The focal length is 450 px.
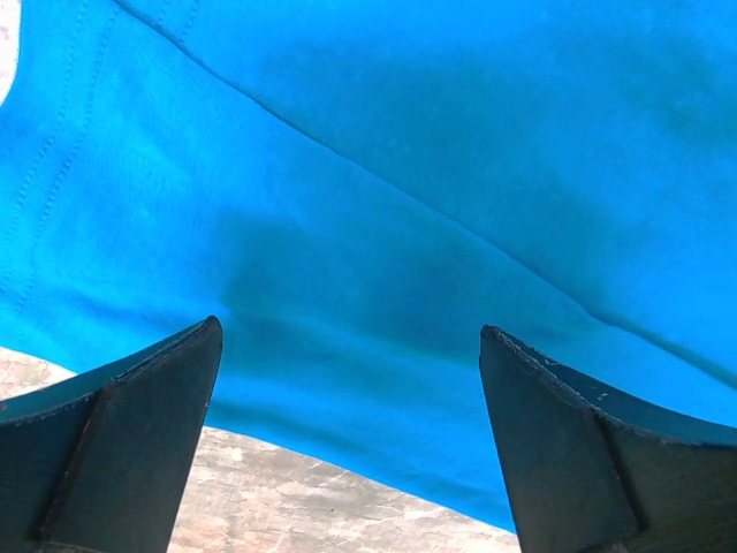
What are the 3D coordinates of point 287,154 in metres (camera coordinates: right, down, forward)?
(-0.025, -0.039, 0.139)

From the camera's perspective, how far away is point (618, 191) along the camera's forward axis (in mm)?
145

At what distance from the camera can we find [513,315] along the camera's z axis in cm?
16.8

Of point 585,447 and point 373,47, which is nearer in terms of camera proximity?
point 585,447

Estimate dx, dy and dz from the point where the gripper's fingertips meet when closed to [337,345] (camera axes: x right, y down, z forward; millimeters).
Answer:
(-5, 7, 24)

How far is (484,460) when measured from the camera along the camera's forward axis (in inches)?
8.19

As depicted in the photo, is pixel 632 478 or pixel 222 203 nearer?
pixel 632 478

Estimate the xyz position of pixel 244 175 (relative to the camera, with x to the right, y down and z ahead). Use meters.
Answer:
(-0.039, -0.033, 0.143)

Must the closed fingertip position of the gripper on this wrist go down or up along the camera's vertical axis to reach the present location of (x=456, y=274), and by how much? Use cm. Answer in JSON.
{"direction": "up", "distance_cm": 1.9}

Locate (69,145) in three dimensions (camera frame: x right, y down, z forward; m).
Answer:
(-0.092, -0.041, 0.138)

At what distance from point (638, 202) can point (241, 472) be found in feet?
0.664

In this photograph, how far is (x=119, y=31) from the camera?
12.3cm

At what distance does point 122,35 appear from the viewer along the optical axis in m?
0.123

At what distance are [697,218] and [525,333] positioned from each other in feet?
0.225

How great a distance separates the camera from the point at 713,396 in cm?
18.9

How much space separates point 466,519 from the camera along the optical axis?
236 mm

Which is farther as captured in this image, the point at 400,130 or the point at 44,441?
the point at 400,130

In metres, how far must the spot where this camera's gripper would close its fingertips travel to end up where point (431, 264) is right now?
0.038

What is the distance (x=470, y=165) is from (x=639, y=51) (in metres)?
0.055

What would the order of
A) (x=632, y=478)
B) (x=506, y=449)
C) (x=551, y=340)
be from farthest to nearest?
(x=551, y=340) > (x=506, y=449) > (x=632, y=478)

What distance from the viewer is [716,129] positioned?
0.445 feet

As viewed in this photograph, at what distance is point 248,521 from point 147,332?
125 mm

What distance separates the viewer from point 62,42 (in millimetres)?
124

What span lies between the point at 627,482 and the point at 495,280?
0.101 m

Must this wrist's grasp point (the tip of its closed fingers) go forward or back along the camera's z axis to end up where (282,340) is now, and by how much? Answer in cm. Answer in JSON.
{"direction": "forward", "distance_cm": 2.3}

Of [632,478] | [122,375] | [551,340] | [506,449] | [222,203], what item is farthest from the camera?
[551,340]

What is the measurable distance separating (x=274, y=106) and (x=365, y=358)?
0.320ft
